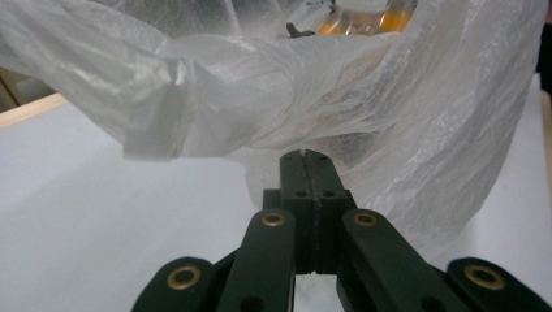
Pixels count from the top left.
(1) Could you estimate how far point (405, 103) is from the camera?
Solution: around 13.8 cm
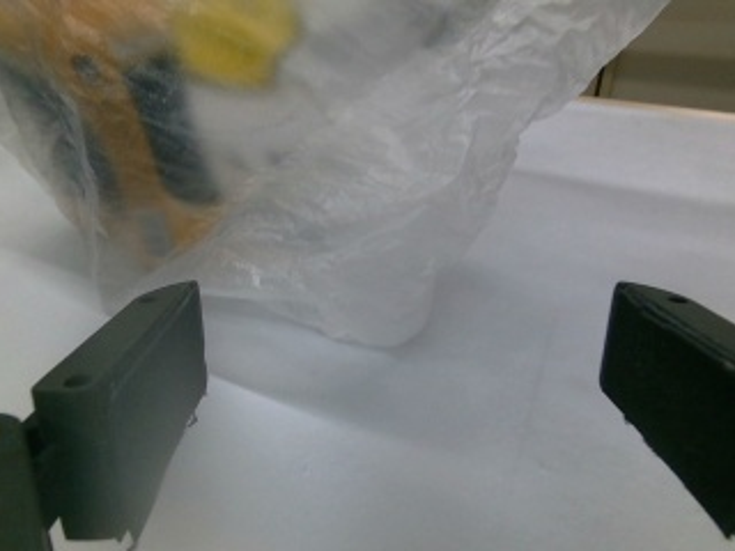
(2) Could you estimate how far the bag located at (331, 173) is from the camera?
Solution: around 19.0 cm
